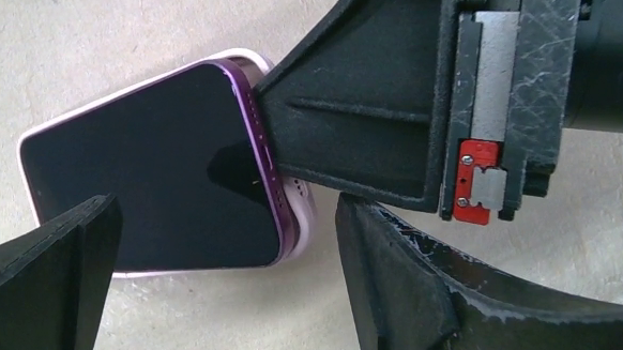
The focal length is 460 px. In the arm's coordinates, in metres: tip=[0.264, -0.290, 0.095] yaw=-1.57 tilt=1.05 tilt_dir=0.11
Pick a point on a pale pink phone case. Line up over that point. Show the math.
Pale pink phone case: pixel (300, 224)
Where the gripper would land: (230, 204)
Gap right in the image ≈ 0.022 m
Gap up in the image ≈ -0.006 m
Image right, in the arm's axes = (cos(yaw), sin(yaw)) = (cos(-1.57), sin(-1.57)) = (0.001, -1.000)
Image up, in the arm's axes = (-sin(yaw), cos(yaw)) = (1.000, 0.001)
Move = gap right × image right + gap up × image up = 0.022 × (0.001, -1.000) + (-0.006) × (1.000, 0.001) = (-0.006, -0.022) m
New position = tip + move = (0.264, -0.290) + (-0.006, -0.022) = (0.258, -0.312) m
Length of the move = √((-0.006)² + (-0.022)²) = 0.023 m
Lined up to begin with (within 0.02 m)? 0.023 ≥ 0.02, so no
